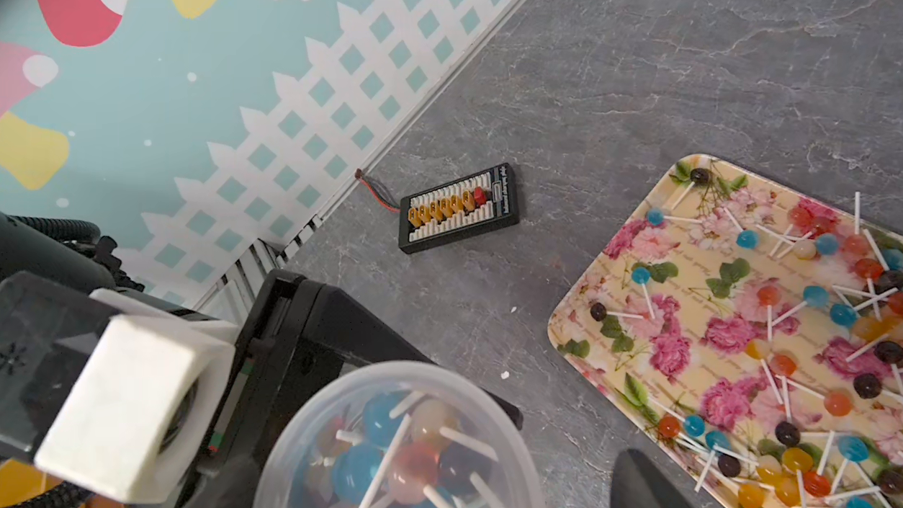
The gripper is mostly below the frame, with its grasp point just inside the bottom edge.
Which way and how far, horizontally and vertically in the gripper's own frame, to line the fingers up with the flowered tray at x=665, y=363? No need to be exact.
Right: 19 centimeters, down: 19 centimeters
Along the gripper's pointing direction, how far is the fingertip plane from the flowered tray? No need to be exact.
24 centimeters
